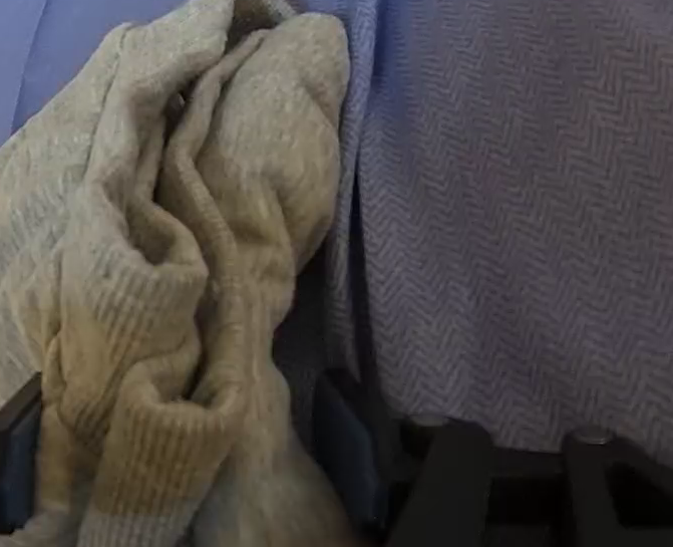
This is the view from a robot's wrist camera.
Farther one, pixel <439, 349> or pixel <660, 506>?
pixel <439, 349>
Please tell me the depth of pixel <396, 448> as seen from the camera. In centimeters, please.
10.1
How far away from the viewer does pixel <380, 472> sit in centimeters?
9.6
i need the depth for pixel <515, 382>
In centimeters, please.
15.8
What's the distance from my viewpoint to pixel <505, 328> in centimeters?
16.4
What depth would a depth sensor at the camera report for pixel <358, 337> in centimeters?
18.8
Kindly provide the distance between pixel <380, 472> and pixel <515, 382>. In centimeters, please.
7.0
